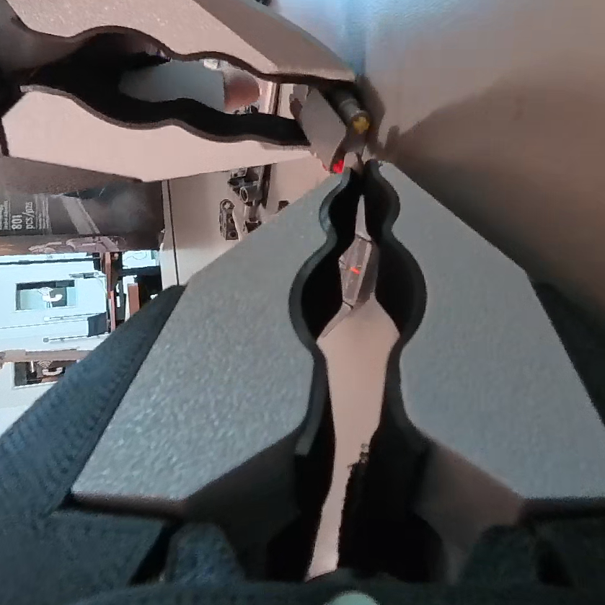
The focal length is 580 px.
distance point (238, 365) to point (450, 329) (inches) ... 1.2
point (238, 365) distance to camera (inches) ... 3.2
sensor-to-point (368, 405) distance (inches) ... 7.3
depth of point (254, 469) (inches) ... 2.8
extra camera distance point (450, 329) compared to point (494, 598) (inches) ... 1.2
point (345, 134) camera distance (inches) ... 6.1
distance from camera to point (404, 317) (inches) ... 4.2
